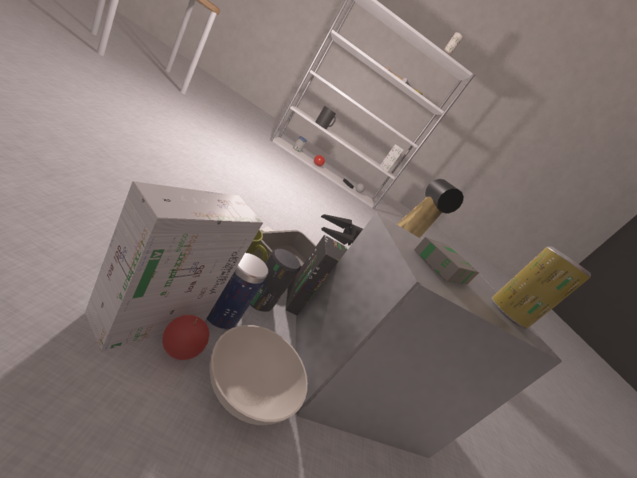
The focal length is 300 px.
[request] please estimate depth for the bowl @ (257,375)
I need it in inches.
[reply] 18.9 inches
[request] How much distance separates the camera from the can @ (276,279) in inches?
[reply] 22.5 inches
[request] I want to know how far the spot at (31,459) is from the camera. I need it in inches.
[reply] 11.0 inches
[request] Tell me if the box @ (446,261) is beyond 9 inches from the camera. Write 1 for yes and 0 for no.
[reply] 1
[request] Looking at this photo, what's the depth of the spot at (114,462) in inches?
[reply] 12.1 inches
